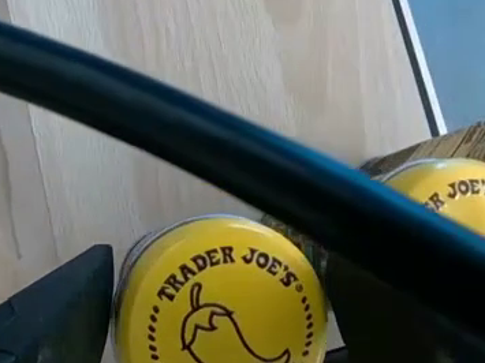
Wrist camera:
Q1. Quick one: lateral offset from the jaws to the black rod at (146, 112), in mm?
A1. Left: 14 millimeters

Q2. In the wrist camera, up or down from the end effector centerline, how far is the black rod at (146, 112), in mm?
A2. Up: 47 millimeters

Q3. How far back from the lens is the black rod at (146, 112), in mm?
A3. 47 millimeters

